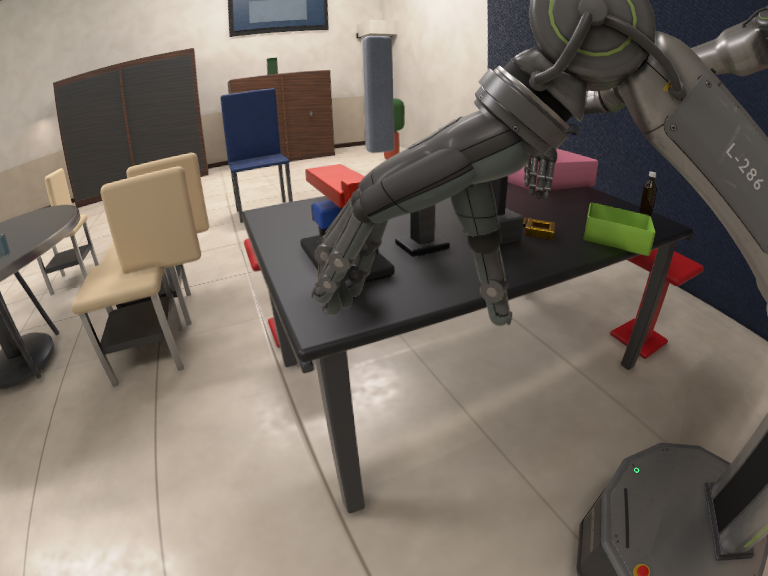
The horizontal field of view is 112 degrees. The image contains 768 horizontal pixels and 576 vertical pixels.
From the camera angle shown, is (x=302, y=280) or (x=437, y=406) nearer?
(x=302, y=280)

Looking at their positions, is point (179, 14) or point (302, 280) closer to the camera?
point (302, 280)

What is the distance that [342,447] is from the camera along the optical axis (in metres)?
0.916

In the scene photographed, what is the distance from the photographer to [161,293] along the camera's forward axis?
1.899 meters

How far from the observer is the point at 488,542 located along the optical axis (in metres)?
0.978

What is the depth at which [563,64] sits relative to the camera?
0.542 ft

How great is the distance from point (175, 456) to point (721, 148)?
163.4 centimetres

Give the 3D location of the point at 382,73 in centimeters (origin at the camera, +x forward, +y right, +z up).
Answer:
(369.8, -1.6, 224.0)

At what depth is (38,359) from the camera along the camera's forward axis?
1591mm

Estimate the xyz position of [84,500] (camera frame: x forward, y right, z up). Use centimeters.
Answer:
(100.6, -110.6, -78.5)

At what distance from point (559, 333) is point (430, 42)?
514.0 centimetres

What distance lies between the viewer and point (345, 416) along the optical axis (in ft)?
2.851

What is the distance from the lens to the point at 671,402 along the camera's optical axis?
1.373 meters

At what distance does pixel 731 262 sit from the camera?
181.1cm

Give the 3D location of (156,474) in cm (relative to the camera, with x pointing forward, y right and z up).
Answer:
(116.8, -83.6, -68.5)

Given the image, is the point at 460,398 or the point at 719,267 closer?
the point at 460,398

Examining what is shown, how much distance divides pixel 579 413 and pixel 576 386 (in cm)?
16.4

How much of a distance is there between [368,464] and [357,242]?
46.87 inches

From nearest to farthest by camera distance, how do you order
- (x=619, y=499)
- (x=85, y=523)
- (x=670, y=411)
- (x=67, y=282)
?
(x=619, y=499), (x=85, y=523), (x=670, y=411), (x=67, y=282)

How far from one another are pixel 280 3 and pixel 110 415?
666.6cm

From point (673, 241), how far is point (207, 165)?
6.334 m

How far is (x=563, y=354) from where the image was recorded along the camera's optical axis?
5.680 ft

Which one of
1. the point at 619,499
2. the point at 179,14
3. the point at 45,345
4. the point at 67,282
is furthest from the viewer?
the point at 179,14
